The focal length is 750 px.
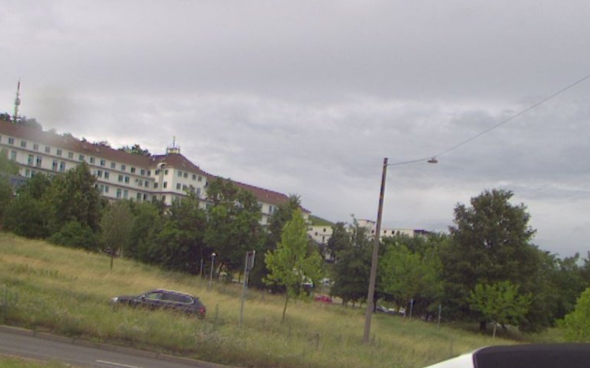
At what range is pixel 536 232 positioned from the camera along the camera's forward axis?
255 feet

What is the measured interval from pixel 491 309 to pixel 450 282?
11809 mm

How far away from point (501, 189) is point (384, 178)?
3862 centimetres

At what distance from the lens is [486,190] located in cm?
7814

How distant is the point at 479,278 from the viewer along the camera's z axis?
247 ft

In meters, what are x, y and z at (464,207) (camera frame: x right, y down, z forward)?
(17.61, 2.58, 78.67)

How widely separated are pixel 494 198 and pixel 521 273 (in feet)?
26.7

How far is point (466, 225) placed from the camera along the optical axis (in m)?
77.9

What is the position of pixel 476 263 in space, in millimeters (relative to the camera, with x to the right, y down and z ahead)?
(18345, 7797, 75596)

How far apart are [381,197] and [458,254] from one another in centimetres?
3524

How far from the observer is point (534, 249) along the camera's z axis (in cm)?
7735

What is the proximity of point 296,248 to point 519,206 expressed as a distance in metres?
41.3

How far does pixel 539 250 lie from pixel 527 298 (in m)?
9.86

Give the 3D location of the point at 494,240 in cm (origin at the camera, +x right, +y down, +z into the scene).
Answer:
(2010, 564, 7580)

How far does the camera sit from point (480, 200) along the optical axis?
80.6 m

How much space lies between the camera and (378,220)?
143ft

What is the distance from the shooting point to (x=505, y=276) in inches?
2996

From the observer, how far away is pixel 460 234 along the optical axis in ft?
256
